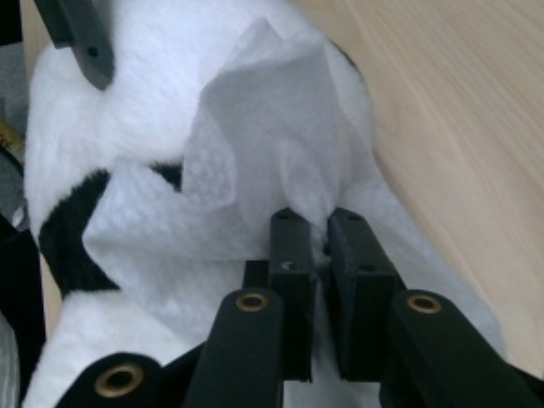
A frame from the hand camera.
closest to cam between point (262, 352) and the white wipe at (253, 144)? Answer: Point (262, 352)
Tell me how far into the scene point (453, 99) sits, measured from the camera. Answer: 257 millimeters
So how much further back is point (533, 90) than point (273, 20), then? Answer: 121 millimeters
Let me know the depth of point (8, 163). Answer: 1178 millimeters
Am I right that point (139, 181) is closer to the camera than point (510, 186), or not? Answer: Yes
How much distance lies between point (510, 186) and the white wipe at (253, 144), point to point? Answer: 184 millimeters
